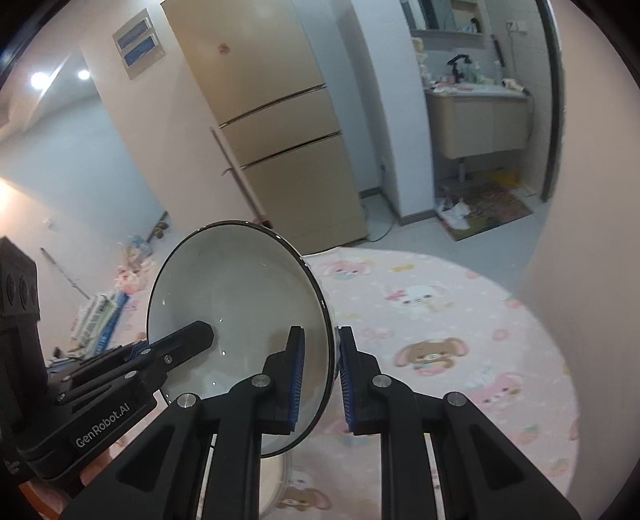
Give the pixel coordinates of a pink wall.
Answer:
(579, 280)

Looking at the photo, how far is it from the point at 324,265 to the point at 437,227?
4.084 feet

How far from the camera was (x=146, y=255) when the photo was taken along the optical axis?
244.2 cm

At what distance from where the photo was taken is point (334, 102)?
131.7 cm

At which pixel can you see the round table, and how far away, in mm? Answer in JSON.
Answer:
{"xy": [460, 320], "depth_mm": 300}

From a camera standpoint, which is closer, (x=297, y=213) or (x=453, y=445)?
(x=453, y=445)

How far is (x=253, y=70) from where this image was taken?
0.760 metres

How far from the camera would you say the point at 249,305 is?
0.142 metres

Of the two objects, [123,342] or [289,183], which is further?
[289,183]

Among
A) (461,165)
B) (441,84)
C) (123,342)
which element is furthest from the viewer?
(461,165)

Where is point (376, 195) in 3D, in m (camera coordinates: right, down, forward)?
(0.443, -0.584, 1.830)

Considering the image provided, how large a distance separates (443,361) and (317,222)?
1.185 meters

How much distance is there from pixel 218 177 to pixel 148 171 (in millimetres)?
615

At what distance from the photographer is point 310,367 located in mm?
118

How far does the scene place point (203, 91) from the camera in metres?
0.787

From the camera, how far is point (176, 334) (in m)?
0.122

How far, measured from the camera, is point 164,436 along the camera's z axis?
4.9 cm

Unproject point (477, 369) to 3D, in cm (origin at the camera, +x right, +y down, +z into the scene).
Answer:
(20.0, 12.6, 24.6)

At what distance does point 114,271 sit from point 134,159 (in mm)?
1486
